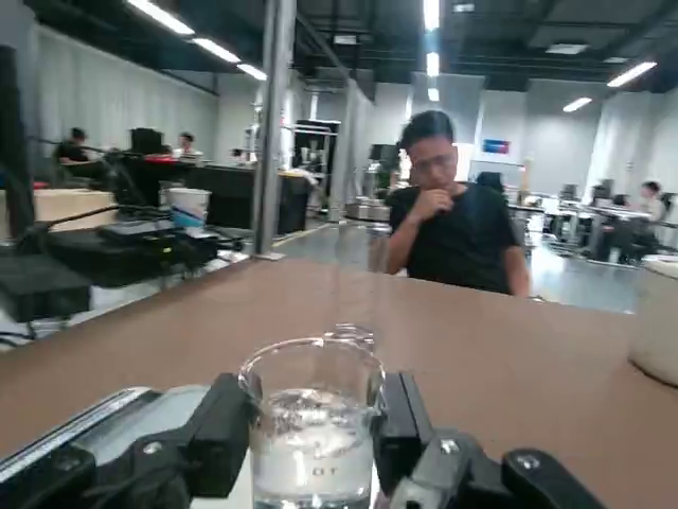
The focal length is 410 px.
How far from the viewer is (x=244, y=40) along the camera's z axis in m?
5.939

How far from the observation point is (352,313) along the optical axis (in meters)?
0.472

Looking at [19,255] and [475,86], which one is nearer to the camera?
[19,255]

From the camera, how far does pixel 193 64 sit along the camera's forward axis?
19.132 ft

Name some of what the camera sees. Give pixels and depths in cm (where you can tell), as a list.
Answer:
- measuring cup (313, 419)
- person (456, 227): 139.4 cm

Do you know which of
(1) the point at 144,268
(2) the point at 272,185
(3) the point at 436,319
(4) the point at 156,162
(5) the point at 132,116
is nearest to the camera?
(3) the point at 436,319

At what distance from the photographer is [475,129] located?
21.194 ft

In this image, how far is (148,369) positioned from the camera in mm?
378

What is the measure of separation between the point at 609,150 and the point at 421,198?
644.3 centimetres

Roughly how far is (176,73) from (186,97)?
332 mm

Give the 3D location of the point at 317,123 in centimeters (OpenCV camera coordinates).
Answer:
(-37.7, -204.0, 617.3)

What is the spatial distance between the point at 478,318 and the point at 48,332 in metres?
0.560

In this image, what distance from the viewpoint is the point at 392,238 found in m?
1.395

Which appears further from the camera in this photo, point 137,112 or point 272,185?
point 137,112

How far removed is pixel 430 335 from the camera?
0.540 metres

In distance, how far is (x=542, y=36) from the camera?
5.849 meters

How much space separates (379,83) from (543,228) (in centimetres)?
358.0

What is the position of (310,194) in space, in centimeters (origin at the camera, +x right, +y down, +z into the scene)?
(-48.1, -98.6, 629.9)
